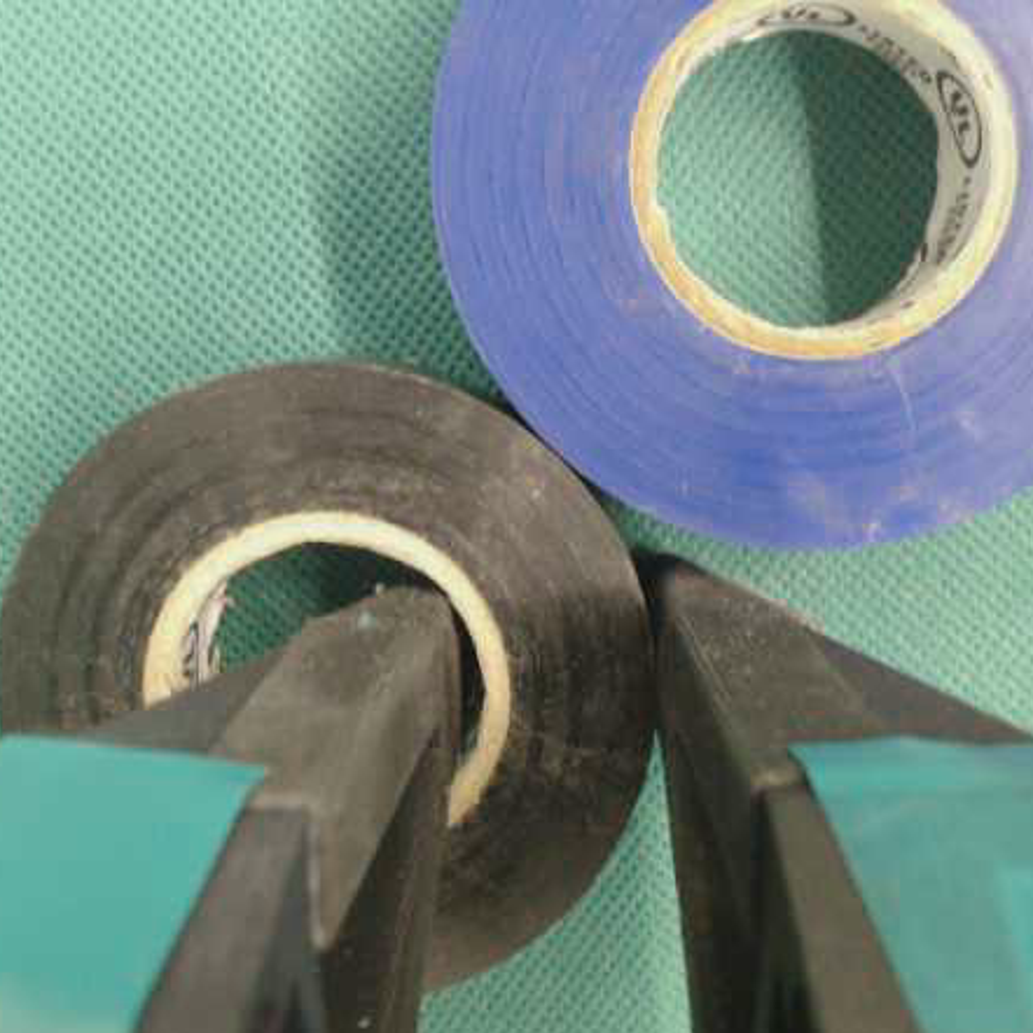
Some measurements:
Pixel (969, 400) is 2 cm above the table.
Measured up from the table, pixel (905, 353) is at 2 cm.
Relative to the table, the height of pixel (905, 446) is 2 cm.
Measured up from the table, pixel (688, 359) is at 2 cm.
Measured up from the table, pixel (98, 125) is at 0 cm.
